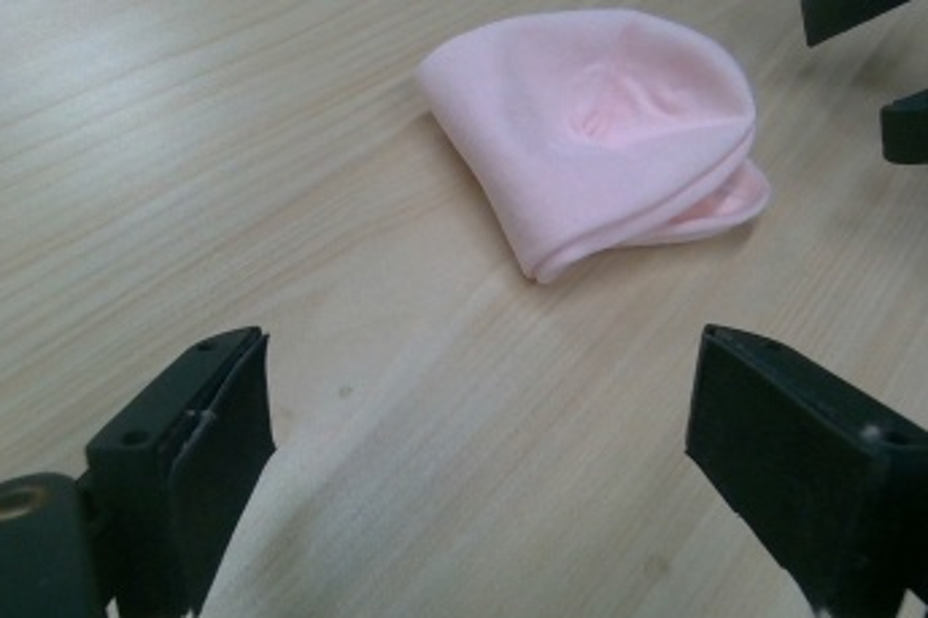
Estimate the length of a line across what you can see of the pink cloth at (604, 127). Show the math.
Actual size ~ 9.1 cm
Edges: (471, 167), (748, 86)
Apparent size = sqrt((748 - 471)**2 + (167 - 86)**2) = 289 px
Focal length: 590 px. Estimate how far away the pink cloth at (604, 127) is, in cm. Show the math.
Depth = focal length * actual size / apparent size = 590 * 9.1 / 289 = 18.6 cm
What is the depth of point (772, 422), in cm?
7.8
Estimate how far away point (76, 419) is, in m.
0.14
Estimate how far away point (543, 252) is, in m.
0.16
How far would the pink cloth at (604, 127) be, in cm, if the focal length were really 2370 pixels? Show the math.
Depth = focal length * actual size / apparent size = 2370 * 9.1 / 289 = 74.6 cm
